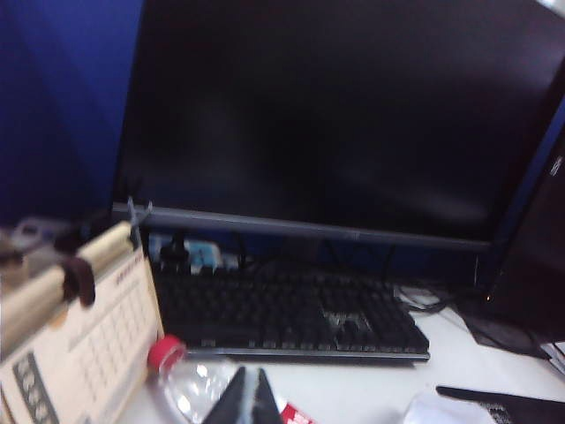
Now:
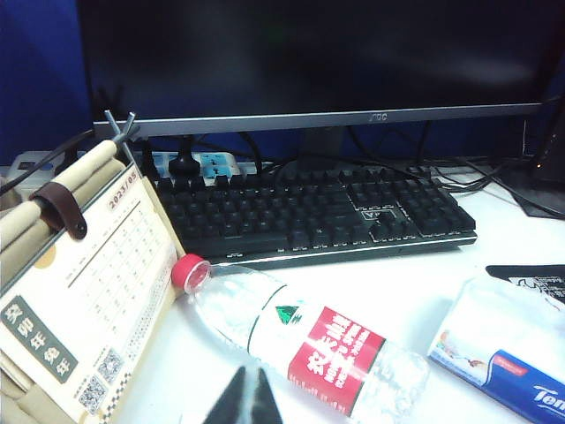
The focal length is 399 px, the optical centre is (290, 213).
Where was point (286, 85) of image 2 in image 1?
[279, 199]
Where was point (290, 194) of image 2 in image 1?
[267, 292]
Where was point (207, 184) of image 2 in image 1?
[193, 272]
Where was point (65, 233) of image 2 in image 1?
[78, 302]
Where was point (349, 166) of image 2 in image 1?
[321, 273]
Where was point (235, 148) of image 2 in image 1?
[222, 242]
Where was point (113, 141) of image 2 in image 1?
[129, 224]
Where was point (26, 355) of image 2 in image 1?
[24, 408]
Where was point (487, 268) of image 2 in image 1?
[437, 388]
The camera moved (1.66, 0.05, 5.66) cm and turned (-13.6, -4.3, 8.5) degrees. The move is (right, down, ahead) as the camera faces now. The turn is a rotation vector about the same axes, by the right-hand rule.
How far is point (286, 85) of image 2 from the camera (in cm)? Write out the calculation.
Same point in image 1: (279, 199)
Lens distortion: small
Corrected for the turn = (279, 199) rotated by (13.6, 4.3, -8.5) degrees = (300, 101)
Shift in y = 101 - 85 = 16 px
Pixels from centre = 101 - 213 = -112 px
Depth = (focal length × move down - pixels from centre × move ahead) / shift = (399 × 0.05 - (-112) × 5.66) / 16 = (19.95 - (-633.92)) / 16 = 653.87 / 16 = 40.9 cm
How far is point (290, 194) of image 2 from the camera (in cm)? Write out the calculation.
Same point in image 1: (267, 292)
Lens distortion: small
Corrected for the turn = (267, 292) rotated by (13.6, 4.3, -8.5) degrees = (302, 197)
Shift in x = 302 - 290 = 12 px
Pixels from centre = 302 - 290 = 12 px
Depth = (focal length × move right - pixels from centre × move ahead) / shift = (399 × 1.66 - 12 × 5.66) / 12 = (662.34 - 67.92) / 12 = 594.42 / 12 = 49.5 cm
